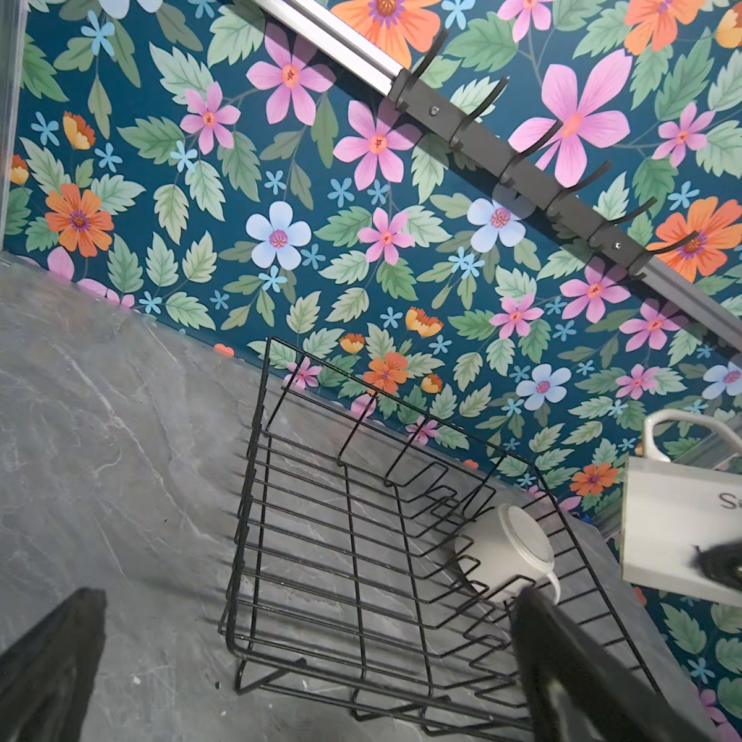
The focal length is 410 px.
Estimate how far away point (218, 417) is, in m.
0.530
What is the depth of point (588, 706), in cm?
6.9
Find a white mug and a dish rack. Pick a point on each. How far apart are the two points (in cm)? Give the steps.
White mug: pixel (512, 547), depth ~ 46.1 cm
Dish rack: pixel (360, 622), depth ~ 42.4 cm
Difference in the image plane ~ 18.4 cm
Depth difference = 46.1 - 42.4 = 3.7 cm
Distance = sqrt(difference in the image plane**2 + depth difference**2) = sqrt(18.4**2 + 3.7**2) = 18.8 cm
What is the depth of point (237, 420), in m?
0.545
